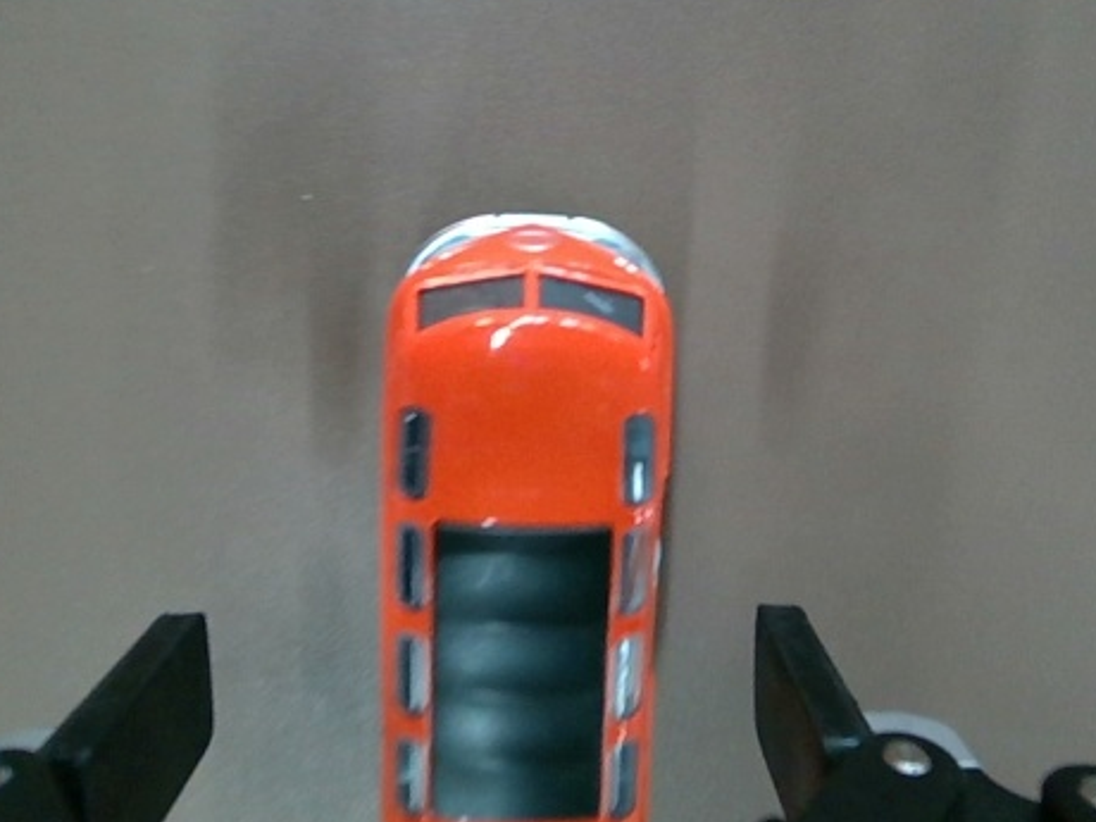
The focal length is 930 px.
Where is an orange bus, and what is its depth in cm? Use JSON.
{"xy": [525, 477], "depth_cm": 14.0}
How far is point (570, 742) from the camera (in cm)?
14.5
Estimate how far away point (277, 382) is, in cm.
18.9
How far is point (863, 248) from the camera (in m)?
0.188
